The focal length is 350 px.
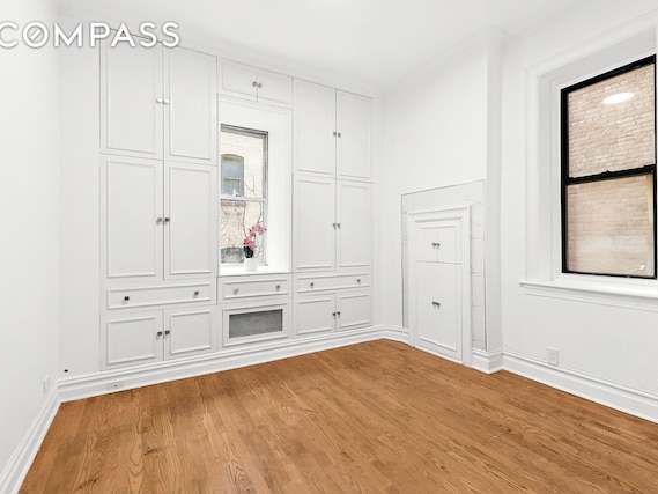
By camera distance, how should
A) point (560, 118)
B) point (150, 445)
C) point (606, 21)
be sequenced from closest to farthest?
point (150, 445) → point (606, 21) → point (560, 118)

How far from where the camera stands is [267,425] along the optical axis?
231cm

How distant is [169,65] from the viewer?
10.3 feet

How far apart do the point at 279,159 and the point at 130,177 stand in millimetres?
1534

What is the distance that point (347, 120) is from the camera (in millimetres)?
4112

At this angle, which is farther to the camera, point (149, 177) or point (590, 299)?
point (149, 177)

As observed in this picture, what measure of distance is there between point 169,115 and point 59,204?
3.71ft

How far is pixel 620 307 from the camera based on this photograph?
2.43 meters

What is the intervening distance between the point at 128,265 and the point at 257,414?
163 centimetres

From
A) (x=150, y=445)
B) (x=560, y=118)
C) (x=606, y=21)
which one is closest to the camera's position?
(x=150, y=445)

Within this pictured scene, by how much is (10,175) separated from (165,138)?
1.45 meters

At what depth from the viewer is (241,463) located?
191 cm

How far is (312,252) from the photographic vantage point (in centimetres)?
390

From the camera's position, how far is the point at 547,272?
9.83 ft

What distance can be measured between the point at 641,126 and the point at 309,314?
130 inches

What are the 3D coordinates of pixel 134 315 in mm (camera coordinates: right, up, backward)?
(-1624, -573, -3002)

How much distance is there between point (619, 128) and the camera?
264 centimetres

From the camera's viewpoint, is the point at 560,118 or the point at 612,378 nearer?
the point at 612,378

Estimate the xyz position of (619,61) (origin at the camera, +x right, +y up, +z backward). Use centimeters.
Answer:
(223, 142, -260)

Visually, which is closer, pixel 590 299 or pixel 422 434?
pixel 422 434

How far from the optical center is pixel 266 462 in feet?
6.28

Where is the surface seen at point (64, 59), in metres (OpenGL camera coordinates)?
(-2.04, 1.45, -2.79)

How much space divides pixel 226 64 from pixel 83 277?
89.6 inches
